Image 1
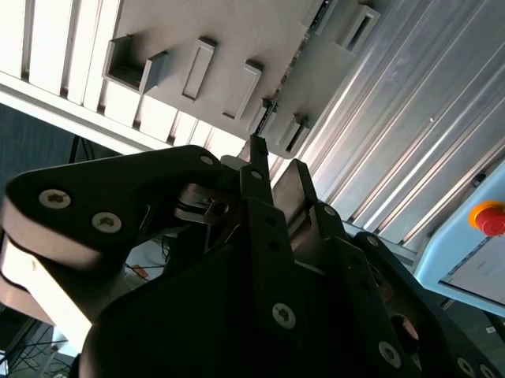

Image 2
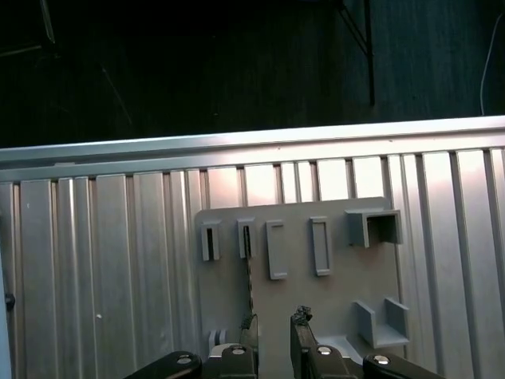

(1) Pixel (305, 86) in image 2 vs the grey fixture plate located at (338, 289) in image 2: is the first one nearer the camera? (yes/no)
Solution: No.
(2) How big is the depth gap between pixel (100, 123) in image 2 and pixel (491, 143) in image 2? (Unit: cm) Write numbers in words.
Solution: Eighty centimetres.
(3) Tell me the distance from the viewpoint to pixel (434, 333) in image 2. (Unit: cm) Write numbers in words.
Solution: Thirty-four centimetres.
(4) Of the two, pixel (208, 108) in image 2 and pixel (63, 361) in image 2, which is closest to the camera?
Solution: Pixel (63, 361) in image 2.
